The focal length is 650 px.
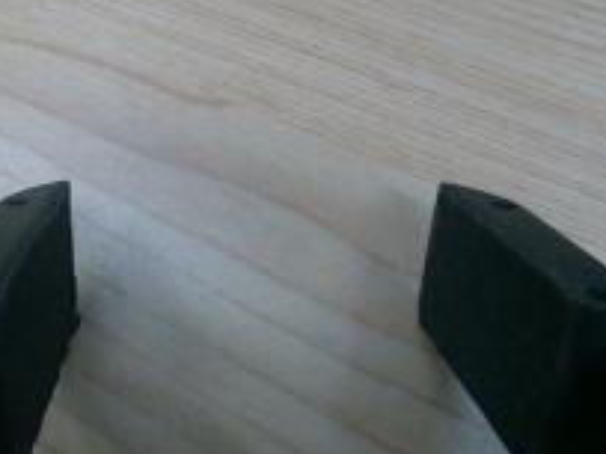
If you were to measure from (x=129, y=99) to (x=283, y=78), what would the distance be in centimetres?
3.2

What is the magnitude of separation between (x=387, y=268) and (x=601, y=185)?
0.151ft

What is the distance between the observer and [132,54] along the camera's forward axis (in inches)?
5.25

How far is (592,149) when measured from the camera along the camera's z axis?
0.137m

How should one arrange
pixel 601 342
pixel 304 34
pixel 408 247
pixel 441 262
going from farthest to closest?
pixel 304 34, pixel 408 247, pixel 441 262, pixel 601 342

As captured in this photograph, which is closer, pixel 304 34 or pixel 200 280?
pixel 200 280

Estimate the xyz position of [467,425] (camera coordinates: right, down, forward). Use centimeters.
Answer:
(2.5, 3.1, 10.9)

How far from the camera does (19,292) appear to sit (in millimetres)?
68

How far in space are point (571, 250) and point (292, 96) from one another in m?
0.069

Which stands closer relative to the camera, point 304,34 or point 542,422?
point 542,422

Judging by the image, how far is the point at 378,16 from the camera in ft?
0.482

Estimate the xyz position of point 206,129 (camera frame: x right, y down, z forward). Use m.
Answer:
(-0.019, -0.020, 0.127)

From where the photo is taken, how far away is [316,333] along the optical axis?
112mm

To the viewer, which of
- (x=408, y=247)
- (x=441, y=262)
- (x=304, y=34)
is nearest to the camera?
(x=441, y=262)

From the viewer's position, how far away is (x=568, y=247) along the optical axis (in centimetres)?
8.1

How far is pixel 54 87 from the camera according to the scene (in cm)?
12.7

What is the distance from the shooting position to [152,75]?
0.431ft

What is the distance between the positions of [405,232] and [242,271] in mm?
31

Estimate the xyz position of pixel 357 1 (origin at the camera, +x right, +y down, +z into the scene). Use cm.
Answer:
(1.2, -5.1, 14.8)

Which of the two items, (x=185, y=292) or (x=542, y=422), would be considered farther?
(x=185, y=292)

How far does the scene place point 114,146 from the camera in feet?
0.402

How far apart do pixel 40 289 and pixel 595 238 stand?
0.099m

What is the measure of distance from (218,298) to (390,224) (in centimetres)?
3.5
